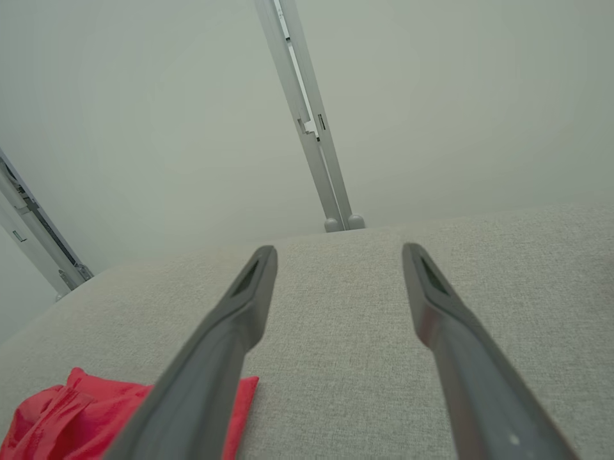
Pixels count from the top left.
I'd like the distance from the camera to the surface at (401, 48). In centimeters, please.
About 60.9 cm
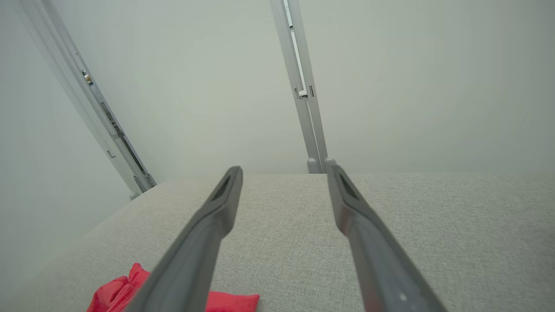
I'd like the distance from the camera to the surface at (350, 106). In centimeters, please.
About 67.3 cm
